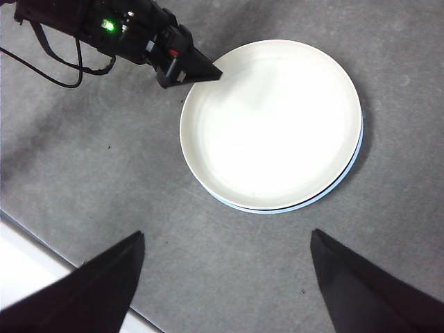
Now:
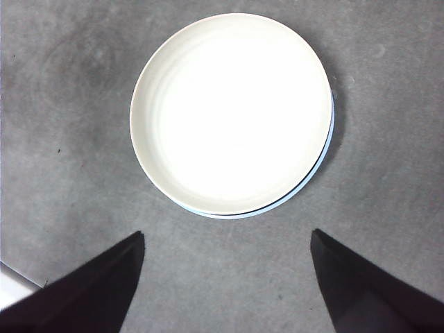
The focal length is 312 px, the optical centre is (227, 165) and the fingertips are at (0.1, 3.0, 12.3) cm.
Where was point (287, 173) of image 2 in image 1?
[316, 179]
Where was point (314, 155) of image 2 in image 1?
[342, 164]
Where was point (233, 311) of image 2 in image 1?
[257, 302]
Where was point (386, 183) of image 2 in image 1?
[407, 194]
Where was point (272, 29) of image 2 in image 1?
[311, 55]
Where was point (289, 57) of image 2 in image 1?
[325, 79]
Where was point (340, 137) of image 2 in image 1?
[366, 151]
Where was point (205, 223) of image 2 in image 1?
[236, 219]
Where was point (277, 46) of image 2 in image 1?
[314, 70]
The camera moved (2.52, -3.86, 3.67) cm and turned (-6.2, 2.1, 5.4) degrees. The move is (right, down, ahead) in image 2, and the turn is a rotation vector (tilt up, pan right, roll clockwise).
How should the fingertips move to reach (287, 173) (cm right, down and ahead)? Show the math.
Same point in image 1: (316, 179)
Lens distortion: small
Without the rotation = (316, 179) rotated by (6.2, -2.1, -5.4) degrees = (303, 137)
Parallax in y = 137 - 173 = -36 px
Pixels from centre = 137 - 165 = -28 px
Depth = (focal length · move down - pixels from centre · move ahead) / parallax = (312 · (-3.86) - (-28) · 3.67) / (-36) = (-1204.32 - (-102.76)) / (-36) = -1101.56 / (-36) = 30.6 cm
Right of the camera = (x - centre x) · depth / focal length = (287 - 227) · 30.6 / 312 = 5.9 cm
Down from the camera = (y - centre y) · depth / focal length = (173 - 165) · 30.6 / 312 = 0.8 cm
From the fingertips = (right, down, depth) - fingertips = (5.9, 0.8, 30.6) - (0.1, 3.0, 12.3) = (5.8, -2.2, 18.3) cm
Would closing now pinch that exact spot? no
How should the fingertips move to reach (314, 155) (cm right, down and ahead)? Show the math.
Same point in image 1: (342, 164)
Lens distortion: small
Without the rotation = (342, 164) rotated by (6.2, -2.1, -5.4) degrees = (328, 120)
Parallax in y = 120 - 155 = -35 px
Pixels from centre = 120 - 165 = -45 px
Depth = (focal length · move down - pixels from centre · move ahead) / parallax = (312 · (-3.86) - (-45) · 3.67) / (-35) = (-1204.32 - (-165.15)) / (-35) = -1039.17 / (-35) = 29.7 cm
Right of the camera = (x - centre x) · depth / focal length = (314 - 227) · 29.7 / 312 = 8.3 cm
Down from the camera = (y - centre y) · depth / focal length = (155 - 165) · 29.7 / 312 = -1.0 cm
From the fingertips = (right, down, depth) - fingertips = (8.3, -1.0, 29.7) - (0.1, 3.0, 12.3) = (8.2, -4.0, 17.4) cm
Would closing now pinch that exact spot? no
